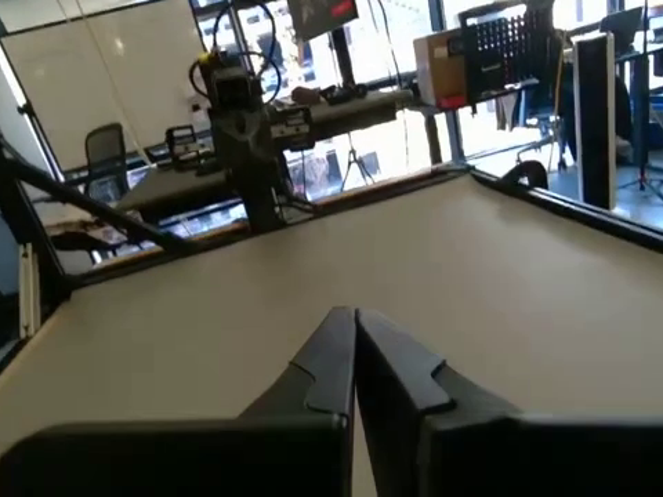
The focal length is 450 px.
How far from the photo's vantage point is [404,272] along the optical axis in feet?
1.751

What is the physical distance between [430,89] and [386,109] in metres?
1.452

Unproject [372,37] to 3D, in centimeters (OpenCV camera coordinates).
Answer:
(30.1, -156.9, 334.6)

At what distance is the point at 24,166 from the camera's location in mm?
663

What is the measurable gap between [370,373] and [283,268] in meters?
0.547

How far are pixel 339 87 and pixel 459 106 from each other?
4.236 feet

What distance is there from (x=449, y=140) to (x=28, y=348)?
3.709 meters

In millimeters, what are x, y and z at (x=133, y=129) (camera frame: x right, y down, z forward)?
(-1373, -827, 3058)

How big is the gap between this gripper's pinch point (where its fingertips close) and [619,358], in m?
0.303

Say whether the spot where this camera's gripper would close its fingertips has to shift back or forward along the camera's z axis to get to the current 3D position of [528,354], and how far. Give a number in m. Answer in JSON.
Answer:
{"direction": "forward", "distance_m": 0.244}

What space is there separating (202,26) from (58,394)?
3.297m

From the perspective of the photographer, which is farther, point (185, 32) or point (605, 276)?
point (185, 32)

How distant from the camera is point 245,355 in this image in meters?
0.448

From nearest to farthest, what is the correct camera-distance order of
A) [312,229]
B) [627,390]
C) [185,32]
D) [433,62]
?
[627,390] < [312,229] < [433,62] < [185,32]

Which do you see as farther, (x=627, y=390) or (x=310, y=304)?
(x=310, y=304)

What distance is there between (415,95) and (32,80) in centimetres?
256.4

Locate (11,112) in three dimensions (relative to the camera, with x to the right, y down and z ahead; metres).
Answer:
(-2.211, -0.940, 3.012)

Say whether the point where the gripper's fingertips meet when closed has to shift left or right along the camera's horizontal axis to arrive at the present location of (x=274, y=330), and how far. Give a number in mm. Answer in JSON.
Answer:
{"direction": "left", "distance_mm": 69}

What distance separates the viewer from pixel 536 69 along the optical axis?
2.360m

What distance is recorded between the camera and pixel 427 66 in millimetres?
2365

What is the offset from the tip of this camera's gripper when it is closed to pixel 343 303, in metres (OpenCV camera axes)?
(0.005, 0.042, 0.391)

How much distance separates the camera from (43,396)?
1.523 ft

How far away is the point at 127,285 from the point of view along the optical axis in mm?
716

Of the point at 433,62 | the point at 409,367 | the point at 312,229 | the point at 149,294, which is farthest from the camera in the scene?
the point at 433,62

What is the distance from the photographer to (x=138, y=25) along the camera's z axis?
304.4 cm

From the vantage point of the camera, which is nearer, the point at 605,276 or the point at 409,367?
the point at 409,367

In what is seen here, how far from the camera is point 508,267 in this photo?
0.487 meters
